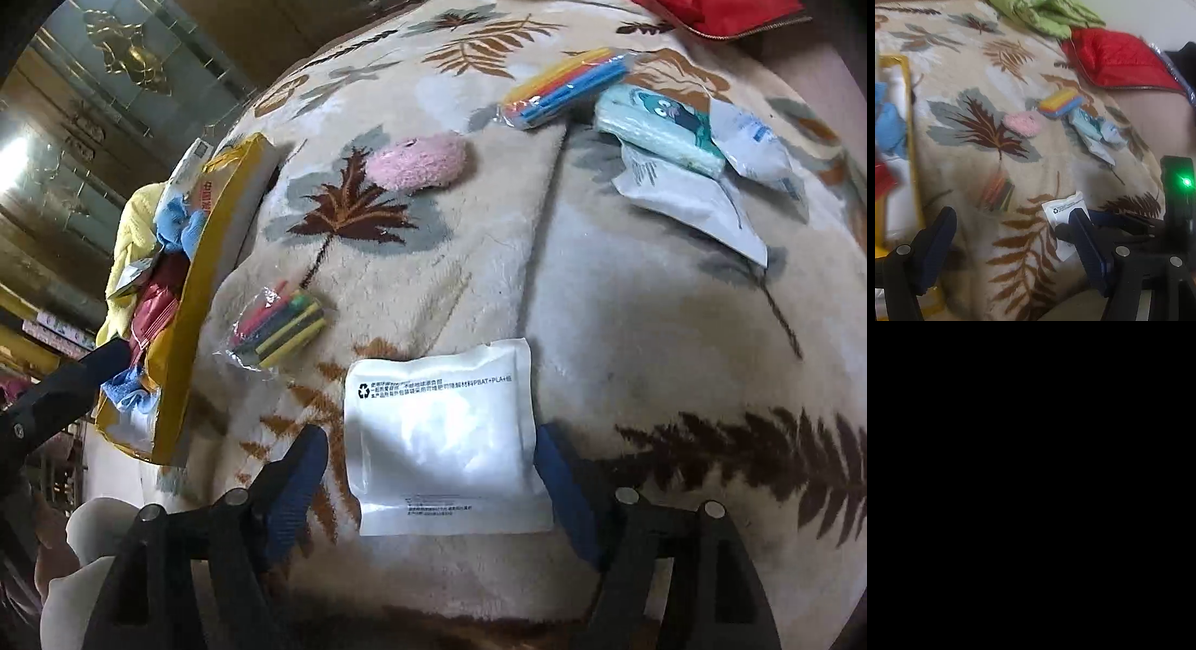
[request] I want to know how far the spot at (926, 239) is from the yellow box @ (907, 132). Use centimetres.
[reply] about 12.0cm
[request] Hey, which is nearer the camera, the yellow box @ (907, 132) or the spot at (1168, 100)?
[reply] the yellow box @ (907, 132)
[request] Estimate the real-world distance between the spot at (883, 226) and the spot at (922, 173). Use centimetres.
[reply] about 6.2cm
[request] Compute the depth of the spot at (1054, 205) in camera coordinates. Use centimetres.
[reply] about 22.8cm
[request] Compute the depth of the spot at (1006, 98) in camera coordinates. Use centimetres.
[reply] about 30.5cm
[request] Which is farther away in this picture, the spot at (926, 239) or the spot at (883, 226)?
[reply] the spot at (883, 226)
